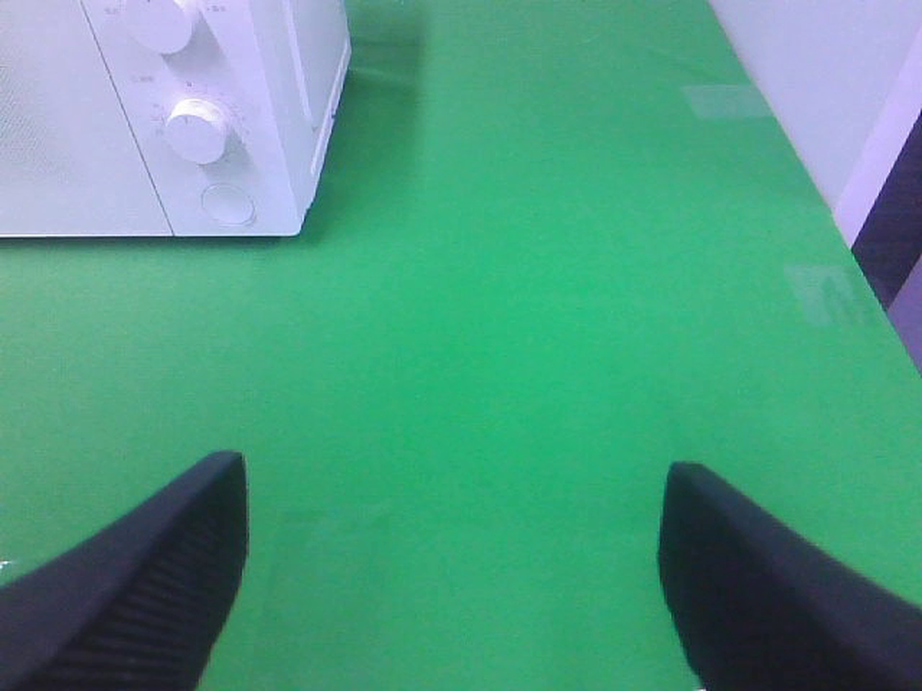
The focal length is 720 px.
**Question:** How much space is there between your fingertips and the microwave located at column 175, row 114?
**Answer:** 390 millimetres

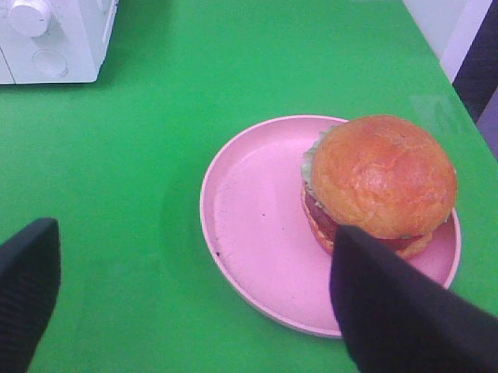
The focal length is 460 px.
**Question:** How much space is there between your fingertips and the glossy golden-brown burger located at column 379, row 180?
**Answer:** 222 millimetres

